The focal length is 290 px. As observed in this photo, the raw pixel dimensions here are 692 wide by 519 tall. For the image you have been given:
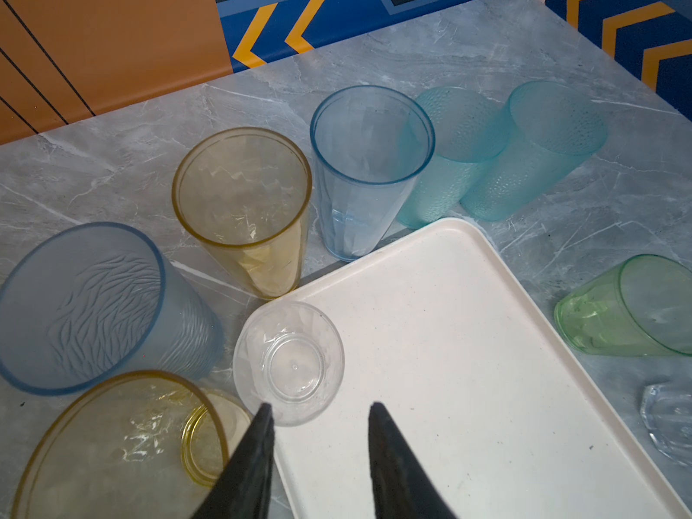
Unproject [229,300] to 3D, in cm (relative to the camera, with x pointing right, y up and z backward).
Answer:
(-11.8, -3.8, -28.2)

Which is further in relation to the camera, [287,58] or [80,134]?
[287,58]

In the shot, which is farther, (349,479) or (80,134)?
(80,134)

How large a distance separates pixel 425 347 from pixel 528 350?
98 millimetres

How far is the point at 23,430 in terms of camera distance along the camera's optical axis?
22.3 cm

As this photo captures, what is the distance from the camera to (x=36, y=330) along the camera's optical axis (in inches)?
5.75

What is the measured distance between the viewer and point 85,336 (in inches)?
7.05

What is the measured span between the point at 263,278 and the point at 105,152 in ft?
0.973

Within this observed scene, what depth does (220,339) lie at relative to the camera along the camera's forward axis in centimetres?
25.4

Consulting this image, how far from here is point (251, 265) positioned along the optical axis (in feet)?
0.595

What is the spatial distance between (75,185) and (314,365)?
0.334 m

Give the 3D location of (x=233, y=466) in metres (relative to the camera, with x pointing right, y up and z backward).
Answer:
(-0.027, -0.046, -0.068)

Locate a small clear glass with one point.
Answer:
(288, 363)

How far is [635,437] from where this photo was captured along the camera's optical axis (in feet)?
0.906

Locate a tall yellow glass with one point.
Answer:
(243, 211)

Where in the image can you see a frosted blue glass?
[78,309]

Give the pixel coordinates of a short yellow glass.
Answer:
(120, 427)

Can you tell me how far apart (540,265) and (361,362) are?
220 millimetres

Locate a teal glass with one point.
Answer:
[456,126]

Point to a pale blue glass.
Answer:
[370, 171]

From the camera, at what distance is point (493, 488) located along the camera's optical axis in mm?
247

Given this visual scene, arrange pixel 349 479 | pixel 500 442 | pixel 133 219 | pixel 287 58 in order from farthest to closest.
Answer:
pixel 287 58, pixel 133 219, pixel 500 442, pixel 349 479

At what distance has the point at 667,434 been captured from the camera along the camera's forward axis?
0.918ft
